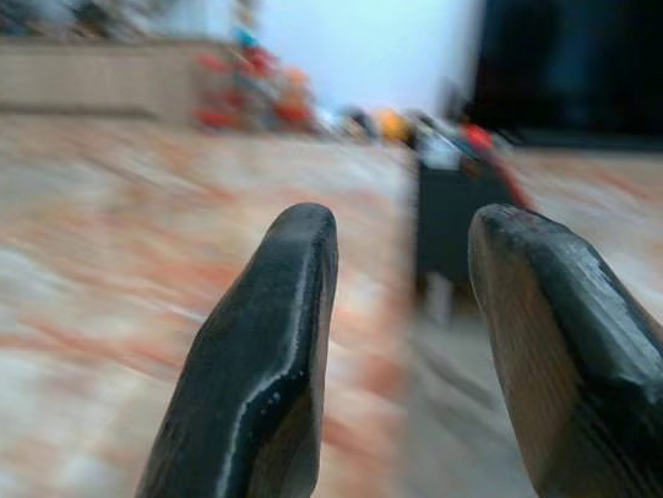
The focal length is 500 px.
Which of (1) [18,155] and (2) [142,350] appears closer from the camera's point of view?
(2) [142,350]

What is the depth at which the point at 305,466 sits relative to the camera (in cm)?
6.7

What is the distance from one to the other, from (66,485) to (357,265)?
0.972ft

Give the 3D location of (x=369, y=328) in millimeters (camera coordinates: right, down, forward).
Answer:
(27, 57, 358)

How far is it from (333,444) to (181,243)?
0.303 meters

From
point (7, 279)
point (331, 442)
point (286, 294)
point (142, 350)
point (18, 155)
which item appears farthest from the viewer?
point (18, 155)

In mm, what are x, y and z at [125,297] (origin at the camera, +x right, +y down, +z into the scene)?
(-159, 37, 384)

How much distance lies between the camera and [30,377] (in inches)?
11.35

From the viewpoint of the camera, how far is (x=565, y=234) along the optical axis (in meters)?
0.075

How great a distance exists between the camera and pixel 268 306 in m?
0.063

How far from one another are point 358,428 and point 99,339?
0.183m

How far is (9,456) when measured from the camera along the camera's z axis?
0.233 m

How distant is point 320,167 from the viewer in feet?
2.816

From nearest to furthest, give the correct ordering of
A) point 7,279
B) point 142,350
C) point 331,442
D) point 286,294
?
point 286,294
point 331,442
point 142,350
point 7,279

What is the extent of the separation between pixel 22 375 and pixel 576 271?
316 mm

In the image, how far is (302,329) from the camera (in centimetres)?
6.1

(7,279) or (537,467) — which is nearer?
(537,467)

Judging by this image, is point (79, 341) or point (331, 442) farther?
point (79, 341)

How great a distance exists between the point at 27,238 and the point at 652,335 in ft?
1.787

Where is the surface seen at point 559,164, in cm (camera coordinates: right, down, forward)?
(43.8, -16.1, 95.9)

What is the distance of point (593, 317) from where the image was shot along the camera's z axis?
0.201 ft

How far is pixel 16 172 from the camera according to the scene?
0.797 meters

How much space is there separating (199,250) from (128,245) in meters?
0.071
